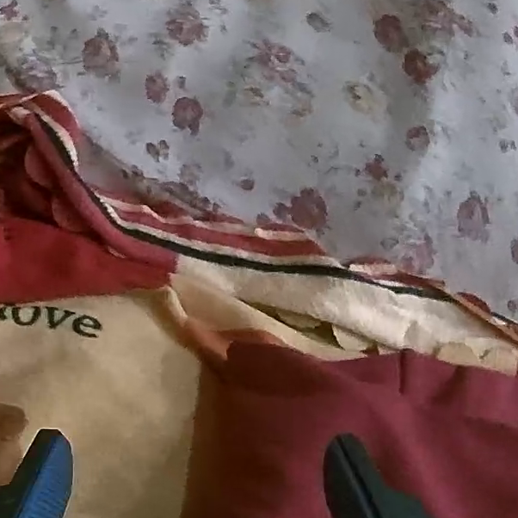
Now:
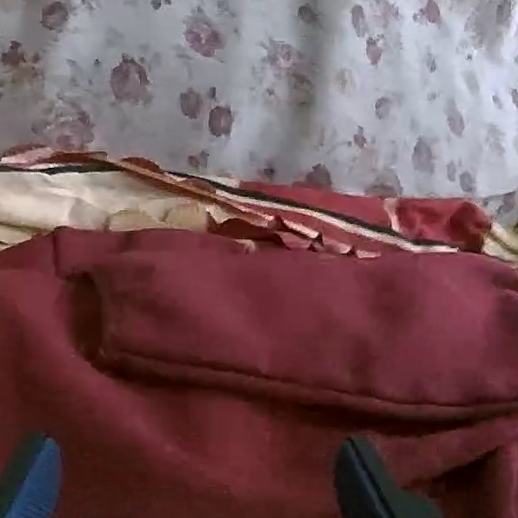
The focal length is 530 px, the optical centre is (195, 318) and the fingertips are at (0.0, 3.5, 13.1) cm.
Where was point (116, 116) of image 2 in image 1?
[455, 247]
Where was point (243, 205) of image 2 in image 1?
out of view
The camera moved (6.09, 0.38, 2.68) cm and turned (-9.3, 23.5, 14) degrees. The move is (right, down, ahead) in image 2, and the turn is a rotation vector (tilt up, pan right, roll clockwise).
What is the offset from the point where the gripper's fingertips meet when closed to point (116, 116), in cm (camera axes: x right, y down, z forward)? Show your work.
In image 1: (455, 247)
Lens distortion: too large to triangulate
Depth ~ 30.6 cm
Right of the camera ~ -4.8 cm
Down from the camera ~ -12.4 cm
Offset = (right, down, depth) - fingertips = (-4.8, -12.4, 30.6) - (0.0, 3.5, 13.1) = (-4.8, -15.9, 17.5) cm
Would closing now pinch that exact spot? no
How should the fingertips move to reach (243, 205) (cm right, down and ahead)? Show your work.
In image 1: out of view, so can't triangulate
Depth ~ 33.7 cm
Right of the camera = (x - centre x) * depth / focal length = (243 - 195) * 33.7 / 530 = 3.1 cm
Down from the camera = (y - centre y) * depth / focal length = (205 - 318) * 33.7 / 530 = -7.2 cm
Offset = (right, down, depth) - fingertips = (3.1, -7.2, 33.7) - (0.0, 3.5, 13.1) = (3.1, -10.7, 20.6) cm
Would closing now pinch that exact spot? no
